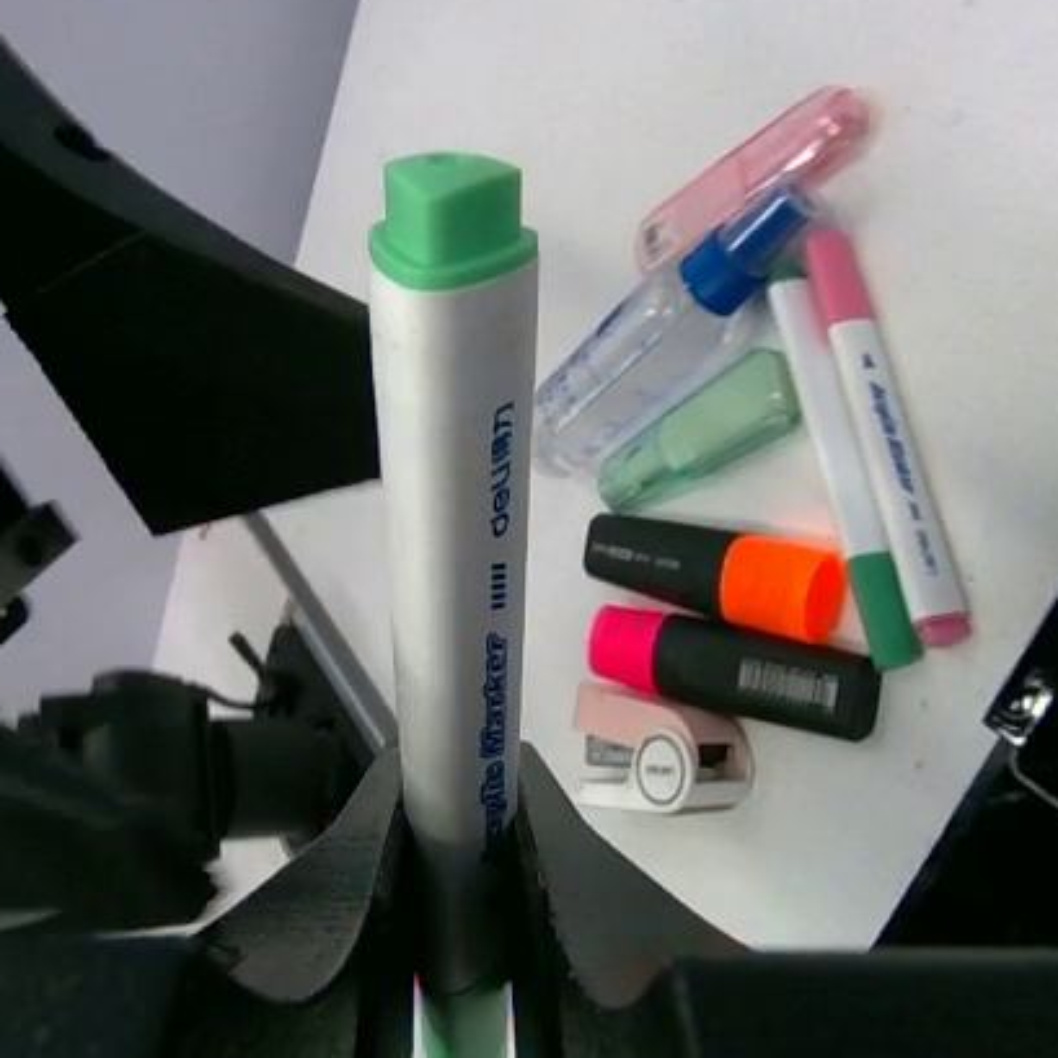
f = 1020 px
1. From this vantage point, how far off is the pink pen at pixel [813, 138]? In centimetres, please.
28.6 cm from the camera.
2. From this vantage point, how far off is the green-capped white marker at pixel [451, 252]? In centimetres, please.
7.0 cm from the camera.
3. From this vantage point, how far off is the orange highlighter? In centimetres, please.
29.0 cm from the camera.
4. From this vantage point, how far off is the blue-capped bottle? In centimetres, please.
31.6 cm from the camera.
